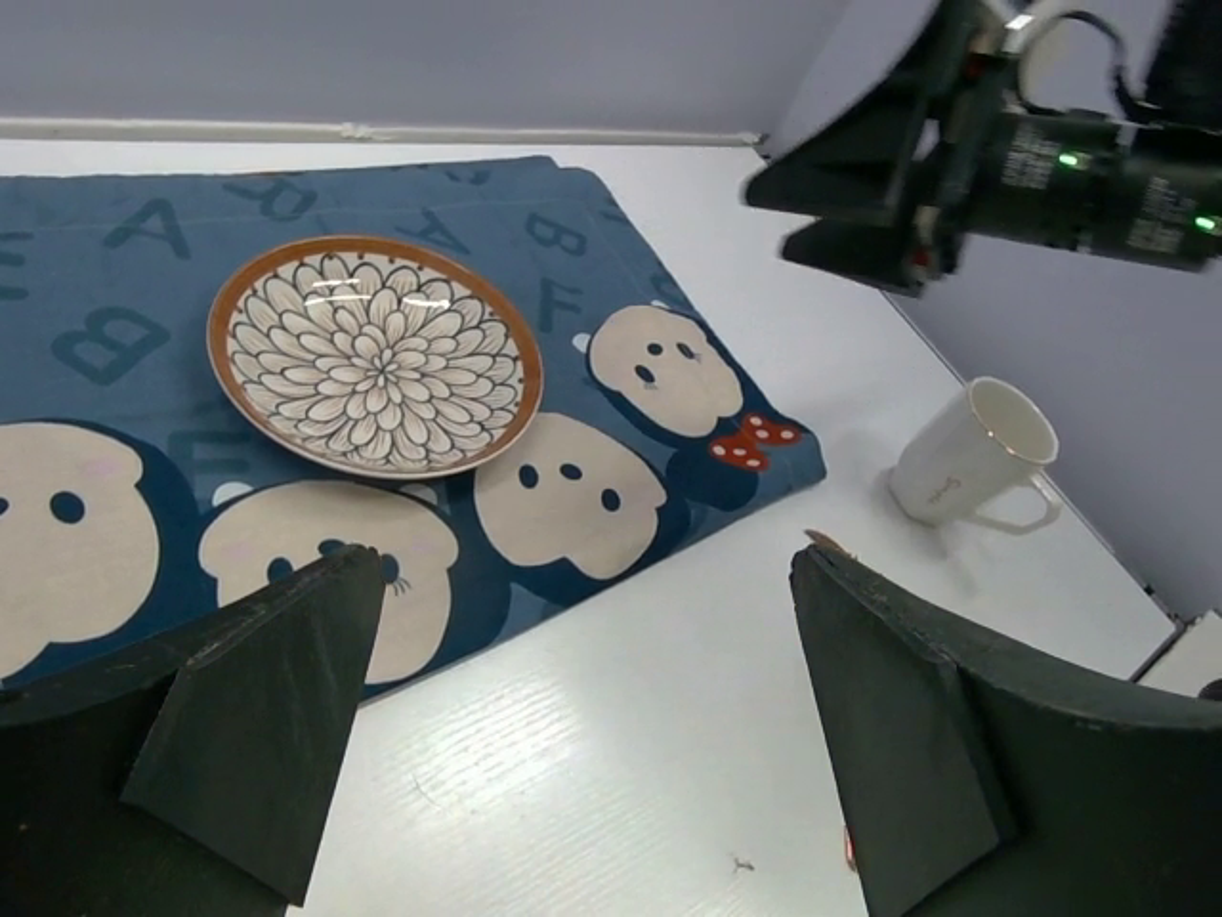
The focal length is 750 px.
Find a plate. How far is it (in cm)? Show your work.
Location: (367, 352)
Edge pixels: (210, 358), (539, 358)
Size in pixels = 539 - 210 = 329 px
Real size ~ 20.2 cm
Distance = focal length * real size / size in pixels = 750 * 20.2 / 329 = 46.0 cm
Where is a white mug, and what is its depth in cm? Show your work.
Location: (990, 444)
Edge pixels: (939, 524), (1045, 417)
Size in pixels = sqrt((1045 - 939)**2 + (524 - 417)**2) = 151 px
Real size ~ 11.5 cm
Distance = focal length * real size / size in pixels = 750 * 11.5 / 151 = 57.1 cm
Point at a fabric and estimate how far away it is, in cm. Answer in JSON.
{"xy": [149, 507], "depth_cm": 39.1}
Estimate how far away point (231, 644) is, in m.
0.092
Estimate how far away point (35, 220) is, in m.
0.466
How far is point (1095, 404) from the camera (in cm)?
74.1
